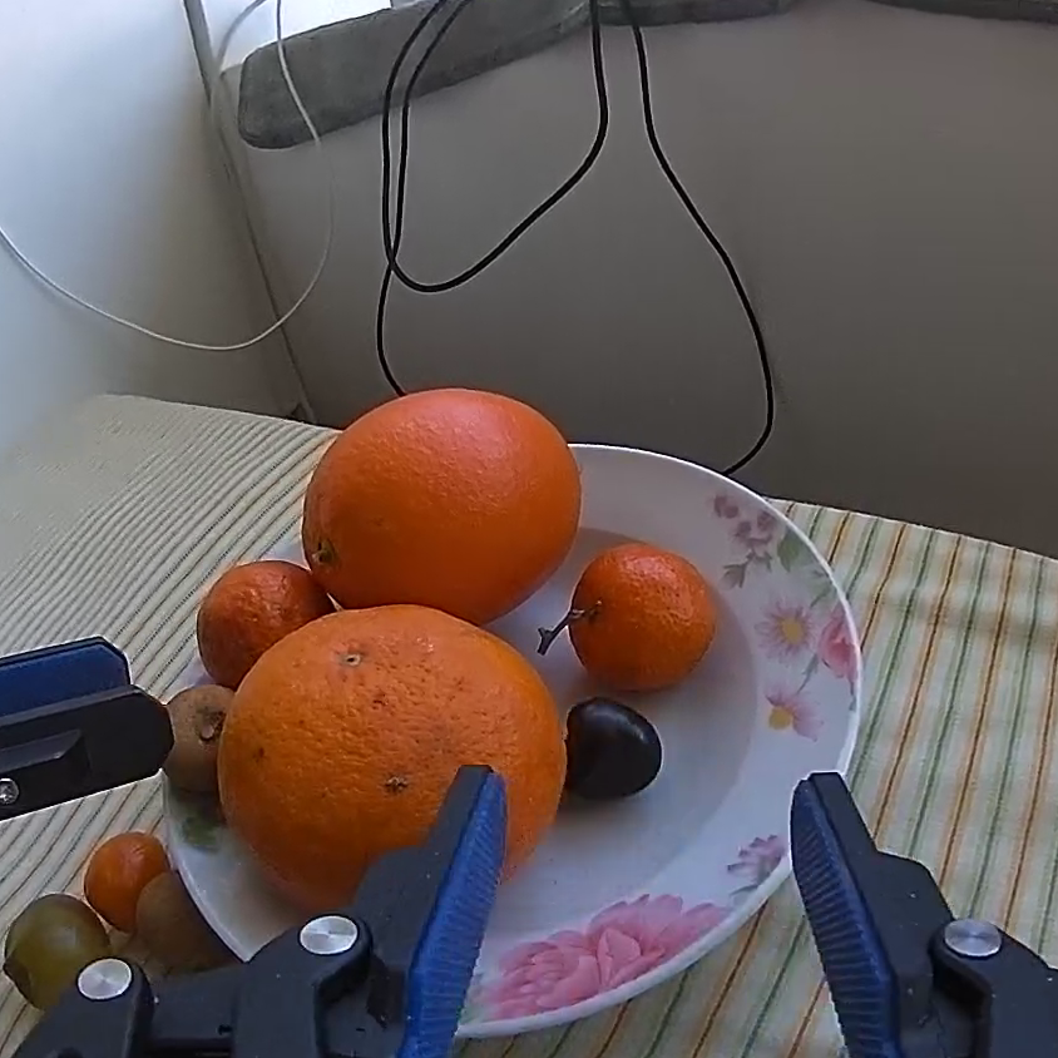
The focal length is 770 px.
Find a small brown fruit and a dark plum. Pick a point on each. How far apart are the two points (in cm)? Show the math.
Small brown fruit: pixel (202, 718), depth ≈ 15.6 cm
Dark plum: pixel (613, 750), depth ≈ 16.6 cm
Offset across the image ≈ 9.5 cm
Depth offset = 16.6 - 15.6 = 1.0 cm
Total distance = √(offset across the image² + depth offset²) = √(9.5² + 1.0²) = 9.6 cm
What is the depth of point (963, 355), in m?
0.373
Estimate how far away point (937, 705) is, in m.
0.193
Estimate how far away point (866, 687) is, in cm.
20.1
